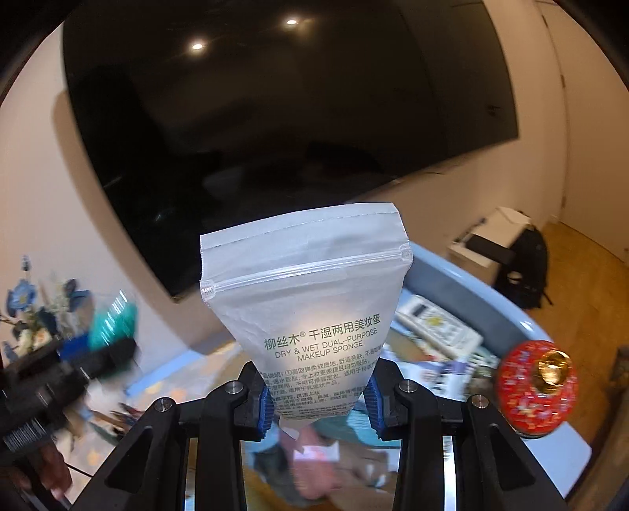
- Does the camera see point 233,150 from a shorter distance than point 298,322? (Y/N)
- N
- How far into the scene is point 192,260, counting from the camera in inches? No need to be exact.
- approximately 11 inches
- In terms of distance from the camera, does the white makeup sponge pouch at 310,307 exceed point 354,393? (Y/N)
- N
- Depth estimate for point 429,130, please. (in inches) No need to be exact.
- approximately 13 inches
- Quick check: how far is the white makeup sponge pouch at 310,307 from point 354,393 in inches? No need to be exact.
- approximately 2 inches
- Which has the larger depth value, point 376,454 or point 179,192?
- point 179,192
- Any idea how far point 192,260 is from point 298,322 in inches? No need to be exact.
- approximately 10 inches
- Could you tell me how far apart point 179,192 and point 233,150 really are in inches? No need to be exact.
- approximately 3 inches
